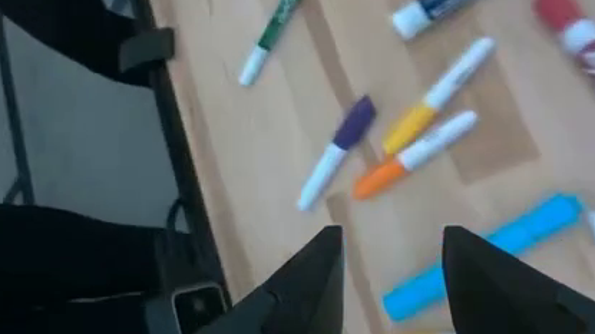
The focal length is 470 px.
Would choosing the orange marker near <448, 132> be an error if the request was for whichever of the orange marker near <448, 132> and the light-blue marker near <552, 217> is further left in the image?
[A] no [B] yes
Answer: [A]
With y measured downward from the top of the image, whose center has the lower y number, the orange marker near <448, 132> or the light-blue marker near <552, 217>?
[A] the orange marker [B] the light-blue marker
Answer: [A]
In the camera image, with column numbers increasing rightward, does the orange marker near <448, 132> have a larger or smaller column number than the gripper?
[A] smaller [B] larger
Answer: [B]
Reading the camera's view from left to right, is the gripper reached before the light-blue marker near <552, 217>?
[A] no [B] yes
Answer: [B]
